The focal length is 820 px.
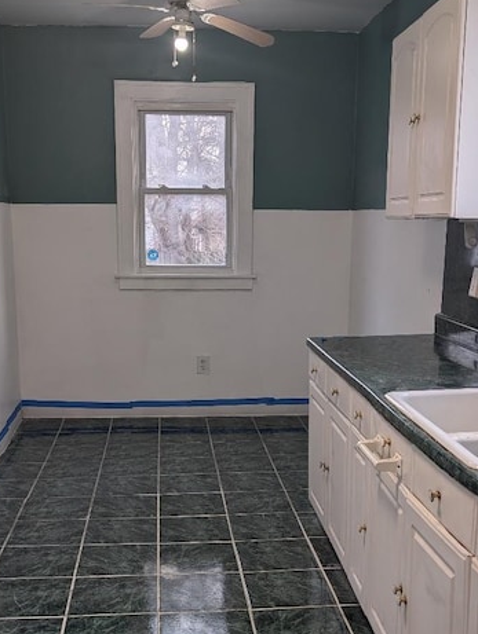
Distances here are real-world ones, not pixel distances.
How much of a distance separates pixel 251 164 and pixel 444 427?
3.25 meters

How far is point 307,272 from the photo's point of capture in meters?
5.54

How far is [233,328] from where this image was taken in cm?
552

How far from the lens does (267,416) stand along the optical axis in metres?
5.60

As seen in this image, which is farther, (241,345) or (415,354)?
(241,345)

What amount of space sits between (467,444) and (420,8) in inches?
107

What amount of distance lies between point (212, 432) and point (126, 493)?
1194mm

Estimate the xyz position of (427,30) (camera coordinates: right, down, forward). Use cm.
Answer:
(66, -99, 295)

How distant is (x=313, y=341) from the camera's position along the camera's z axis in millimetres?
3527

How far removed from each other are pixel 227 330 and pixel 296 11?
1.99 meters

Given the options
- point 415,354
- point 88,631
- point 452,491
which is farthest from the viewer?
point 415,354

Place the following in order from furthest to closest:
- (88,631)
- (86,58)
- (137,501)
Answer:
1. (86,58)
2. (137,501)
3. (88,631)

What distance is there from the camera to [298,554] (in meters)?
3.31

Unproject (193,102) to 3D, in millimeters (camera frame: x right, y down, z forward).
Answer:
(-286, -1345, 5330)

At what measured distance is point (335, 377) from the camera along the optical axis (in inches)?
123

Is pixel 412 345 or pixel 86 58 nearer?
pixel 412 345

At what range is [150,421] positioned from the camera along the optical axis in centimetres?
543

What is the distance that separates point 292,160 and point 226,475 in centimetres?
220

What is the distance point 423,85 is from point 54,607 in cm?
229

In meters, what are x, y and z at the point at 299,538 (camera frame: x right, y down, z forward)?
(0.26, 0.96, 3.47)

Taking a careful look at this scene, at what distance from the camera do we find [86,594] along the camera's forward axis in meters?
2.96

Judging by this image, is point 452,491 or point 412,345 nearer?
point 452,491

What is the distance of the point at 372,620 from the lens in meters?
2.55
